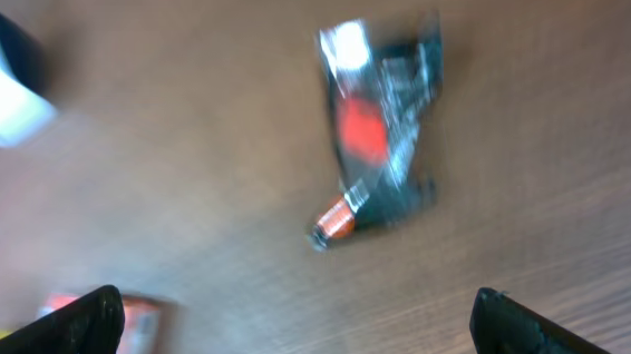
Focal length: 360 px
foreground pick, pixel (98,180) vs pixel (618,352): Pixel (618,352)
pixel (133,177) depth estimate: 31 centimetres
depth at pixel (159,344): 25 centimetres
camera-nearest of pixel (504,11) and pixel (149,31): Pixel (504,11)
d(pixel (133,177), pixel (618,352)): 34 centimetres
